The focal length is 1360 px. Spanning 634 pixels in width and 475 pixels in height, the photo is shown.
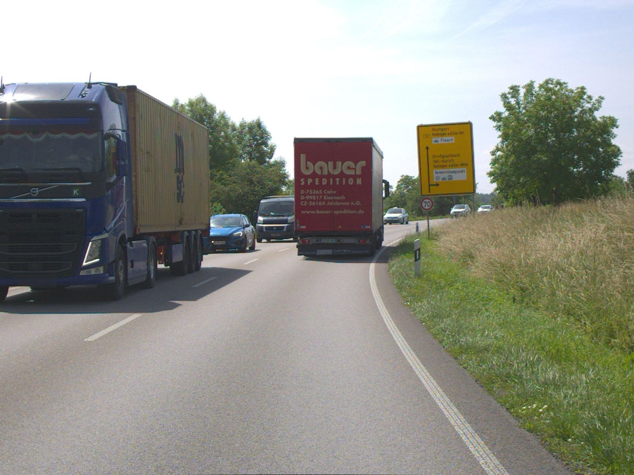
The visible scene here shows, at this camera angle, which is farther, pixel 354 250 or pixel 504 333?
pixel 354 250

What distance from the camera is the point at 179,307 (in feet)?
72.1

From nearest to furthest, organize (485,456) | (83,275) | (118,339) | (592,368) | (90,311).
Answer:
(485,456) → (592,368) → (118,339) → (90,311) → (83,275)

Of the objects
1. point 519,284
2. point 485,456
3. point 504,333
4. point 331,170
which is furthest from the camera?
point 331,170

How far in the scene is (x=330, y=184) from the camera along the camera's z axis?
43152mm

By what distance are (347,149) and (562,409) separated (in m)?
33.1

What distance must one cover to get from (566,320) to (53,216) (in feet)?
33.5

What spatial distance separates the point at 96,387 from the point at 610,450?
204 inches

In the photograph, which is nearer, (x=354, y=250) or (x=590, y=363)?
(x=590, y=363)

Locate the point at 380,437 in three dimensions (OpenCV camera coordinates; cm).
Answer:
(44, 138, 940)

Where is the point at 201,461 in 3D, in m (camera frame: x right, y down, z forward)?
(-0.71, 1.36, 8.30)

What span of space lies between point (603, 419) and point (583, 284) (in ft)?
37.0

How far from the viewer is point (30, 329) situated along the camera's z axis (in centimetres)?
1807

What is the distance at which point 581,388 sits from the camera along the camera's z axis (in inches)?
434

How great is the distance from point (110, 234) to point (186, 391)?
12377 mm

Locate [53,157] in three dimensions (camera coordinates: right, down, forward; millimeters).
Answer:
(-4926, -1492, 25286)

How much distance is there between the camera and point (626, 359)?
13891 millimetres

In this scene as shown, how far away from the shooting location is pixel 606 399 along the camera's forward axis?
1026 cm

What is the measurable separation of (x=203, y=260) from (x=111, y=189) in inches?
438

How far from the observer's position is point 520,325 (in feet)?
56.7

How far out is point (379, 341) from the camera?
1654cm

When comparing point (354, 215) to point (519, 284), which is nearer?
point (519, 284)

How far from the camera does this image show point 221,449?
8776mm
